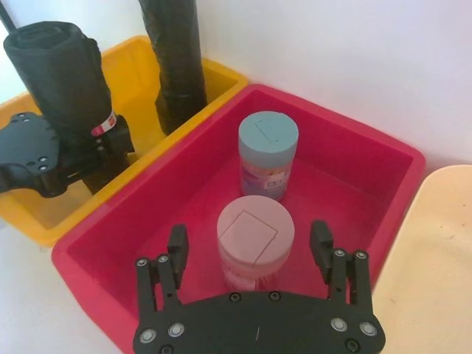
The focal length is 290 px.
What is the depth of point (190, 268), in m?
0.251
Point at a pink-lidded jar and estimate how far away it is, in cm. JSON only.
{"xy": [254, 244], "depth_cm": 17.4}
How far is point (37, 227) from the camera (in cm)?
20.0
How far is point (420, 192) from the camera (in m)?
0.206
